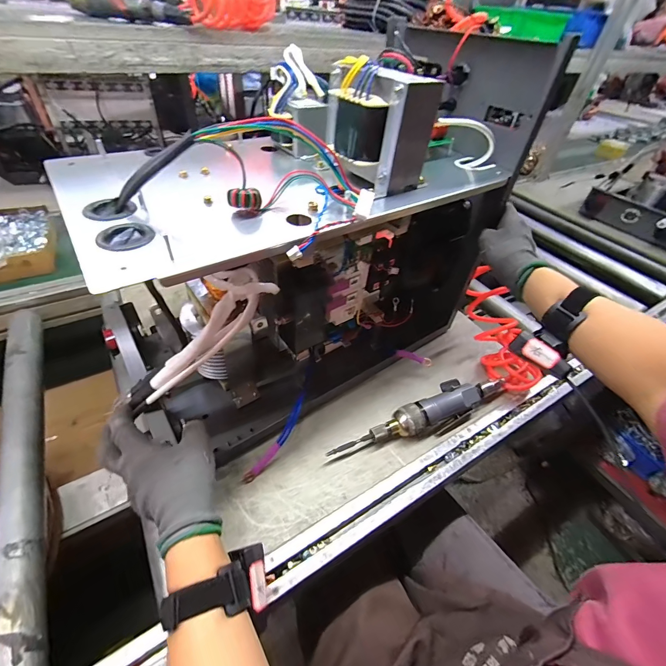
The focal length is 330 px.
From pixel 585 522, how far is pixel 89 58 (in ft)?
5.390

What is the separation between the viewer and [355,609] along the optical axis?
44.7 cm

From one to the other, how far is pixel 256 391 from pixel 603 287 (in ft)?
2.743

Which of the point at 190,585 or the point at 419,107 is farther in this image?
the point at 419,107

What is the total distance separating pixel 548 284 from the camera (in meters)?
0.398

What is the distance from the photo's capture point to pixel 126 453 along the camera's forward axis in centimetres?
33.1

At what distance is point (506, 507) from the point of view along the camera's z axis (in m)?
1.095

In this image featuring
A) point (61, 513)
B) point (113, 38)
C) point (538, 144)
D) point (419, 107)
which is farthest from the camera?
point (538, 144)

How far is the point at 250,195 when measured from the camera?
11.24 inches

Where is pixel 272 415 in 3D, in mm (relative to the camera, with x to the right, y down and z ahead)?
(-95, 129, 523)

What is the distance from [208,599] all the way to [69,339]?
0.945 m

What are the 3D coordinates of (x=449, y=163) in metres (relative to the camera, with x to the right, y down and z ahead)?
(0.163, -0.239, 0.465)

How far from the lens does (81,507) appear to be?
1.941 ft

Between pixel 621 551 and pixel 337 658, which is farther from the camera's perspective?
pixel 621 551

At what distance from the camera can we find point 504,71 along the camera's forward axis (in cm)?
40.9

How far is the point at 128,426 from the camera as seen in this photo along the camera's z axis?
1.125ft

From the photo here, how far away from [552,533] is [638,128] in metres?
2.150

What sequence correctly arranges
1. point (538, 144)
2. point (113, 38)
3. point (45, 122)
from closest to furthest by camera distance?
point (113, 38), point (45, 122), point (538, 144)

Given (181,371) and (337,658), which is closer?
(181,371)

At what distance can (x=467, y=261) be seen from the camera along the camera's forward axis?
0.552 metres

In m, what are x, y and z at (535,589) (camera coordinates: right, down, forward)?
(0.277, 0.353, 0.471)

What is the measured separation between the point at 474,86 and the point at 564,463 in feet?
3.770

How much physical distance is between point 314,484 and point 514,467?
3.427 feet
